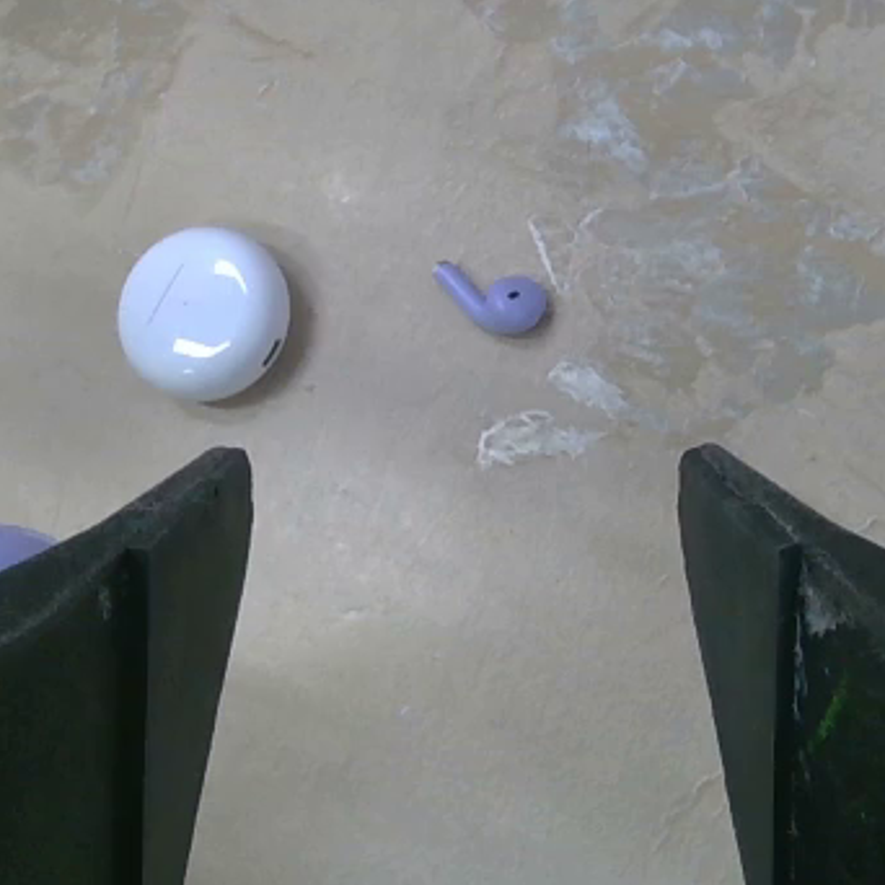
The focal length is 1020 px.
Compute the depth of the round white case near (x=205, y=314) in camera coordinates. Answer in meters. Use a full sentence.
The round white case near (x=205, y=314) is at a depth of 0.276 m.
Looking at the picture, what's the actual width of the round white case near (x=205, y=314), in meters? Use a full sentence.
The round white case near (x=205, y=314) measures 0.049 m across.
